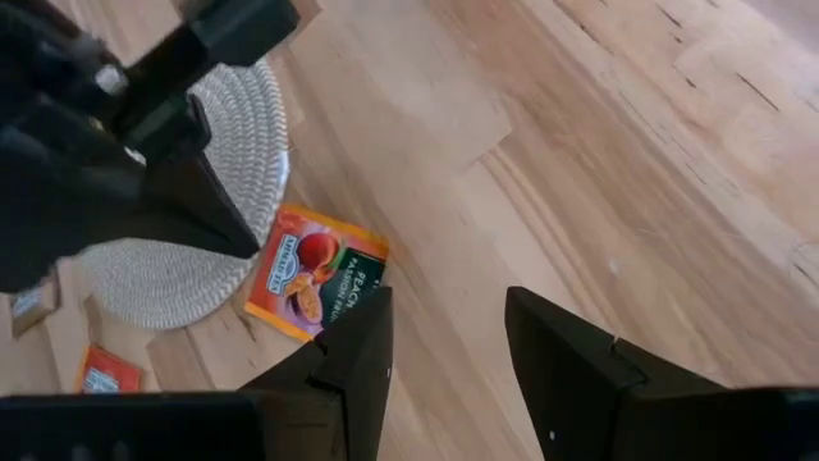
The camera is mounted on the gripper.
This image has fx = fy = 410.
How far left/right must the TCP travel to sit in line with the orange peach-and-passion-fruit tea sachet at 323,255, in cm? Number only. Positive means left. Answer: 6.0
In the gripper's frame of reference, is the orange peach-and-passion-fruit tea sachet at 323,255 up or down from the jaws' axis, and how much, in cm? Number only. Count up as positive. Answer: -3.2
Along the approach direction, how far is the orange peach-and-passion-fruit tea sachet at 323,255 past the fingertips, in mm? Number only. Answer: 101
